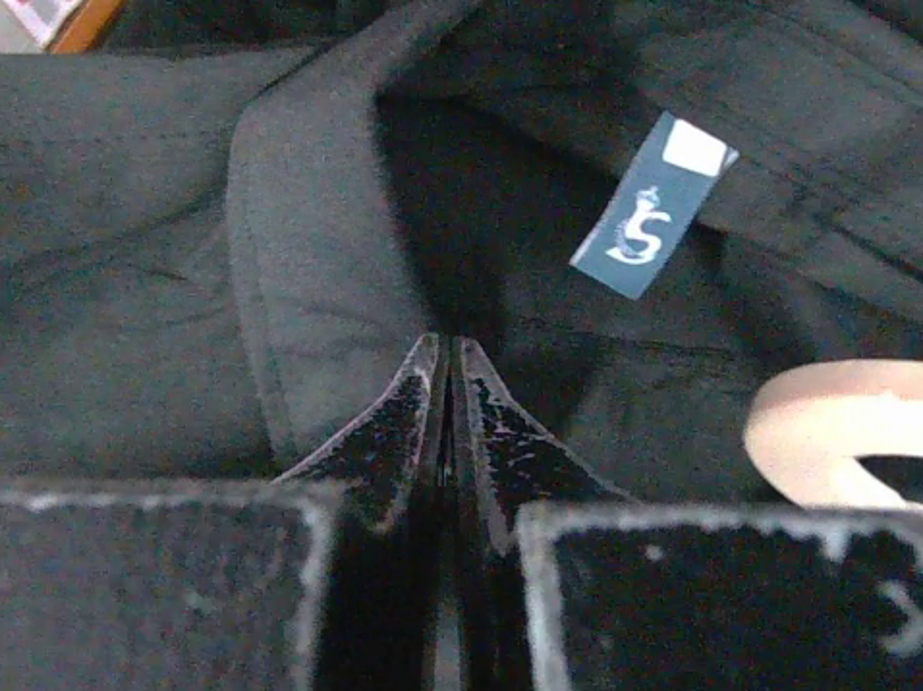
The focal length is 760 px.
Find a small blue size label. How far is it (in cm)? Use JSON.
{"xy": [653, 213], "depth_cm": 15.4}
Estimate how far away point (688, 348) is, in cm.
19.2
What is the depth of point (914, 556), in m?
0.033
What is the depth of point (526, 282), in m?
0.188
